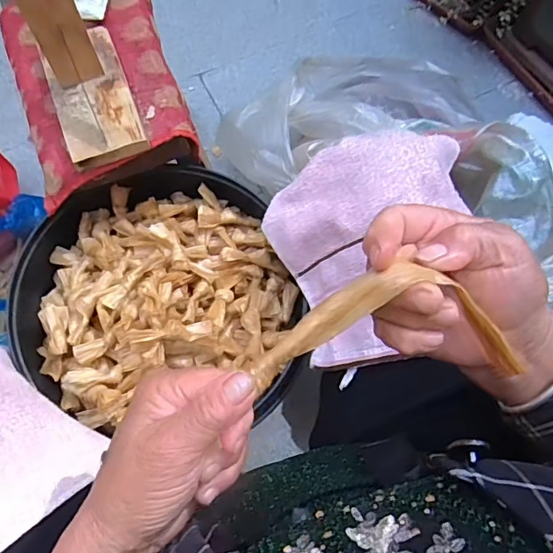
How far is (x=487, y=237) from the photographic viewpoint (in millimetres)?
246

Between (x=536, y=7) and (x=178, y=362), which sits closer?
(x=178, y=362)

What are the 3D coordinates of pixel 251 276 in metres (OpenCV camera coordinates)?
(-0.027, 0.000, 0.543)

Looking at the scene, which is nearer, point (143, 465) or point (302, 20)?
point (143, 465)

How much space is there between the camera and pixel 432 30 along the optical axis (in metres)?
1.018

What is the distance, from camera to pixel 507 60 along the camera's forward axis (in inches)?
39.64

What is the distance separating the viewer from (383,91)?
78.7 centimetres

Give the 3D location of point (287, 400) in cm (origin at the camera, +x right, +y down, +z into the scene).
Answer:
(1.8, 20.9, 83.2)

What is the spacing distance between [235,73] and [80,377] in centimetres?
75.8

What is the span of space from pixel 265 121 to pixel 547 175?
399 millimetres

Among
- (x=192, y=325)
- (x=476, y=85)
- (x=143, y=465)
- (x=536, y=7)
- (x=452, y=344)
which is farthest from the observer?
(x=476, y=85)

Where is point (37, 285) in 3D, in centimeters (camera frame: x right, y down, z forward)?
(-26.5, 1.0, 54.6)

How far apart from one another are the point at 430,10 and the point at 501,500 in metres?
1.037

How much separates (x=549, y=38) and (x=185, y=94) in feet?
2.326

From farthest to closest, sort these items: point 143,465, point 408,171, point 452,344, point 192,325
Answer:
point 192,325
point 408,171
point 452,344
point 143,465

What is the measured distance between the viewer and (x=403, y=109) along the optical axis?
77.7 centimetres

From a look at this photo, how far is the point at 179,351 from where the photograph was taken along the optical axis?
494mm

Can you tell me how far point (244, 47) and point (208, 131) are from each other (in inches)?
8.31

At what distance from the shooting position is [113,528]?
0.778ft

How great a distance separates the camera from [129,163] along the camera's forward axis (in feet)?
1.634

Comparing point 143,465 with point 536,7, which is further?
point 536,7

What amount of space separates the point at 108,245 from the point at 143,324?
11.0 centimetres

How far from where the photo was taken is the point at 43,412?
0.423 m
